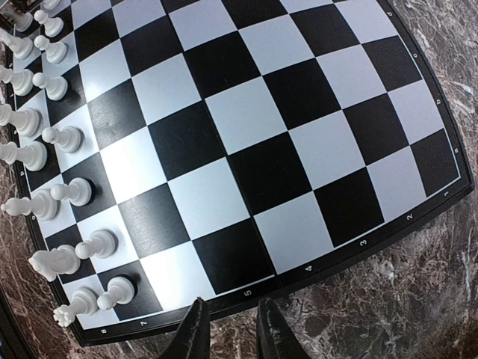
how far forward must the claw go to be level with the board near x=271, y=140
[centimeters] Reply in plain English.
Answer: To be level with the board near x=271, y=140, the gripper must still advance 5.6 cm.
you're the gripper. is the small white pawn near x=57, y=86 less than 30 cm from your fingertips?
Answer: Yes
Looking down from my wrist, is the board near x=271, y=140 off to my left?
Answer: No
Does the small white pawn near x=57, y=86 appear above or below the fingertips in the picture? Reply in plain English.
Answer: In the picture, the small white pawn near x=57, y=86 is above the fingertips.
